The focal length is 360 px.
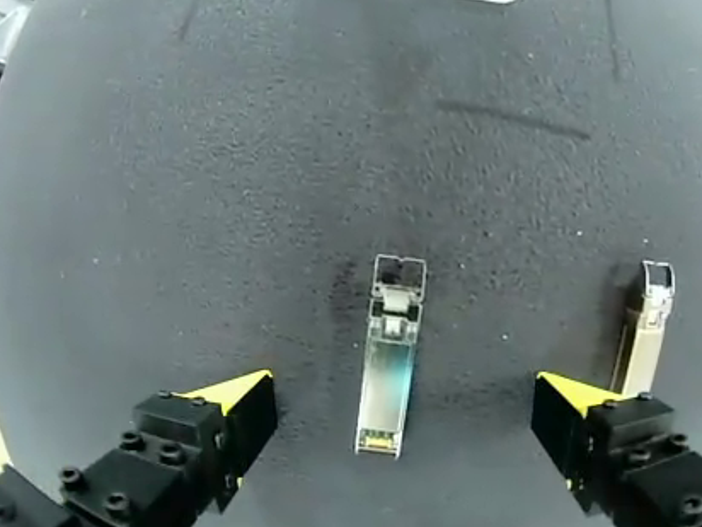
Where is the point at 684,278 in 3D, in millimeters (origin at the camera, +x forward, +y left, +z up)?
(91, -123, -8)

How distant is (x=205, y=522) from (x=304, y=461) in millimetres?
70

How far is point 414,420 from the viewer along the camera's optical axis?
10.5cm

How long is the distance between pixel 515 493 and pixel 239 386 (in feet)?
0.34

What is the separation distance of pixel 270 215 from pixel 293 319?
32 millimetres

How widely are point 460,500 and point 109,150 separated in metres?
0.19

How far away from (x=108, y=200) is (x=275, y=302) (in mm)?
80

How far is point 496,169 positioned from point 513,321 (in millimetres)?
47

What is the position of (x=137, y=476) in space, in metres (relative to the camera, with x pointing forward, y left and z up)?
(0.051, 0.043, -0.041)

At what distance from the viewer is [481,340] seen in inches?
4.00

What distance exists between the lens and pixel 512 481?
10.3 cm

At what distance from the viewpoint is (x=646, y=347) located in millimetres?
87

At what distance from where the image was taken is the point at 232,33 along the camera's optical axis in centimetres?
10.5

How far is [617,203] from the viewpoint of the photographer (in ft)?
0.31

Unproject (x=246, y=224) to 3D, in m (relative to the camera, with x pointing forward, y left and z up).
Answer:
(0.108, 0.033, 0.012)

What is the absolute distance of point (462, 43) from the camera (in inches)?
3.79

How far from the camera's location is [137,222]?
113 millimetres

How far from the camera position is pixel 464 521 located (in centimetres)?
10.6
